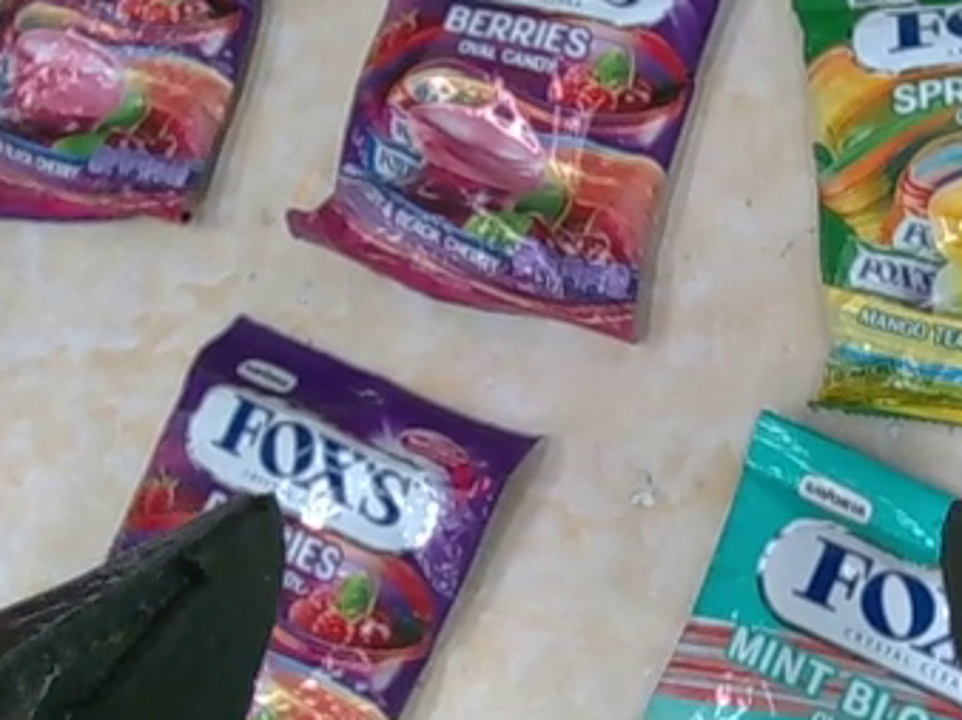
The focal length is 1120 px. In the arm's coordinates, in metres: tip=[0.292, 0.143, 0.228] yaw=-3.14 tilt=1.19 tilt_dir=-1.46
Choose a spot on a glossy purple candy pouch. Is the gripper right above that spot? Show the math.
Glossy purple candy pouch: at (118, 46)
Spot straight below the gripper: (788, 622)
Offset right in the image ≈ -0.255 m
Offset up in the image ≈ 0.222 m
Image right, in the arm's axes = (cos(yaw), sin(yaw)) = (cos(-3.14), sin(-3.14)) = (-1.000, -0.002)
Image up, in the arm's axes = (-sin(yaw), cos(yaw)) = (0.002, -1.000)
Move = offset right × image right + offset up × image up = -0.255 × (-1.000, -0.002) + 0.222 × (0.002, -1.000) = (0.255, -0.221) m
New position = tip + move = (0.292, 0.143) + (0.255, -0.221) = (0.547, -0.078) m
Length of the move = √(0.255² + (-0.221)²) = 0.337 m
Lined up (within 0.02 m)? 0.337 ≥ 0.02, so no
